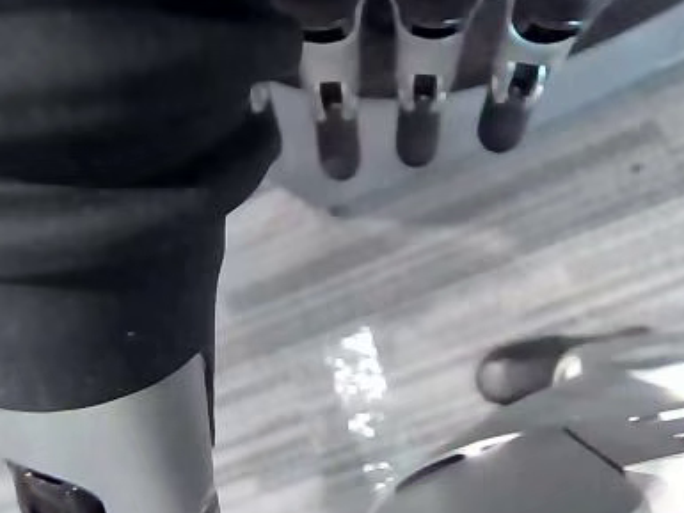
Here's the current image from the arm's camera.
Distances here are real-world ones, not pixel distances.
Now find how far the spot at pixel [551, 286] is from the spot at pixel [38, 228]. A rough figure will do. about 53 centimeters
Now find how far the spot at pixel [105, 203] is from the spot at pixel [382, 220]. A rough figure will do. about 53 centimeters
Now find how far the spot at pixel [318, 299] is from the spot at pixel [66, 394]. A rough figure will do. about 52 centimeters
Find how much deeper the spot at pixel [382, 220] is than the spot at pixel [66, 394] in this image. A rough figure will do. about 50 centimeters
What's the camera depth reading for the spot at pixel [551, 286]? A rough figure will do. about 53 centimeters
